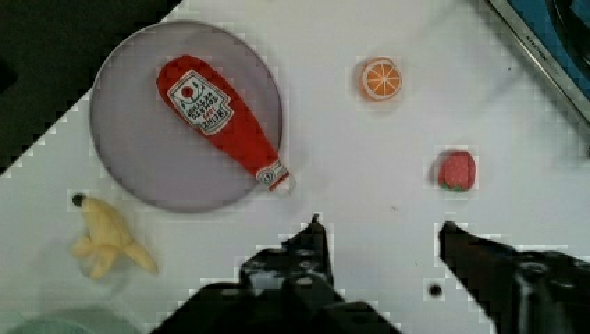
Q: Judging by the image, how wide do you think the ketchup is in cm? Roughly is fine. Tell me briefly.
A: Somewhere near 6 centimetres.
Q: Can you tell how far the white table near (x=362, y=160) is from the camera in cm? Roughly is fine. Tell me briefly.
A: 56 centimetres, roughly.
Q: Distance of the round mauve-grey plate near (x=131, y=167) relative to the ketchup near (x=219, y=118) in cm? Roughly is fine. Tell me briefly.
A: Looks like 14 centimetres.
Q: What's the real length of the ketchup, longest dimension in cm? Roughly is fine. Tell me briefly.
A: It's 20 centimetres long.
